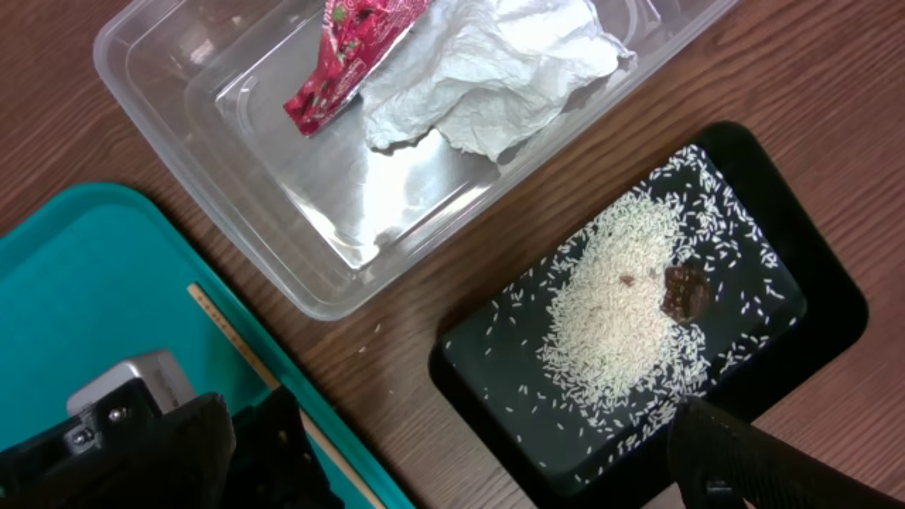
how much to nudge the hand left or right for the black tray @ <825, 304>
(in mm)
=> Probably 284mm to the right.
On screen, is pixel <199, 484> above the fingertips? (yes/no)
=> No.
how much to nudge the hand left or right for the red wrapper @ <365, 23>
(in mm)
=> Probably 53mm to the left.
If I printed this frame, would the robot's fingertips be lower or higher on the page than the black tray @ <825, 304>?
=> In the frame, the robot's fingertips appear lower than the black tray @ <825, 304>.
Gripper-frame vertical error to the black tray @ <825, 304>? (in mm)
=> Go 108mm down.
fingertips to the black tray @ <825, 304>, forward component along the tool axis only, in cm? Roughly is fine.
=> 23cm more.
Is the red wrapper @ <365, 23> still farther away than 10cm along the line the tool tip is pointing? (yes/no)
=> Yes
